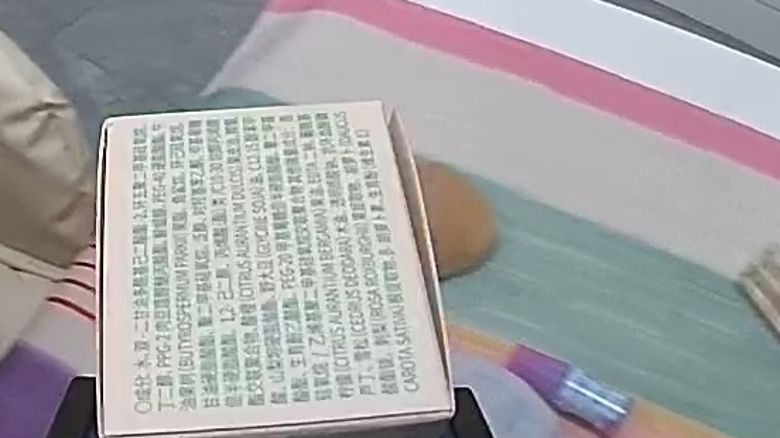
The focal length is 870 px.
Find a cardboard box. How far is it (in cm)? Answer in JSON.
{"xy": [276, 386], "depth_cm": 10.0}
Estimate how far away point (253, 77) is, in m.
0.500
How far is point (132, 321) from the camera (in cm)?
10.4
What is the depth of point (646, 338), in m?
0.371
